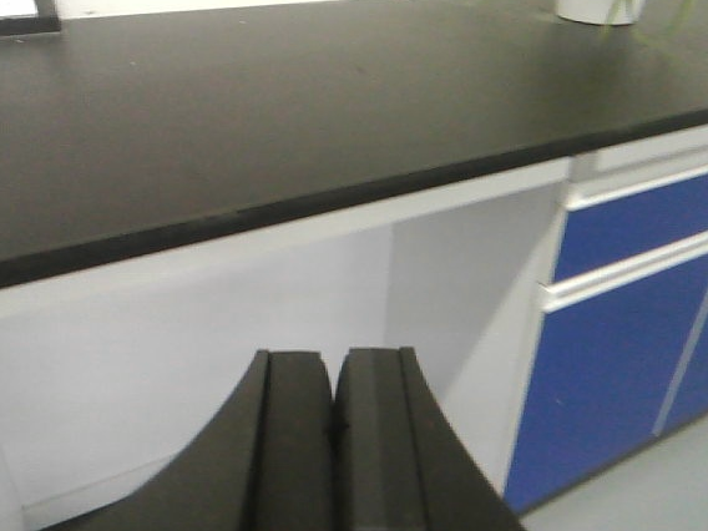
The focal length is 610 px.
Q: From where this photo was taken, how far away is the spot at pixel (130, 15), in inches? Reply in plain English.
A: About 40 inches from the camera.
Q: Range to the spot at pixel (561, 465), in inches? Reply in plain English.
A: Estimated at 41 inches.
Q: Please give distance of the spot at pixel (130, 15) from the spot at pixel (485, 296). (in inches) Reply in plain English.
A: 29 inches
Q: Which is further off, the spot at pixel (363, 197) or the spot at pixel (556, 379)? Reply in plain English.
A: The spot at pixel (556, 379) is farther.
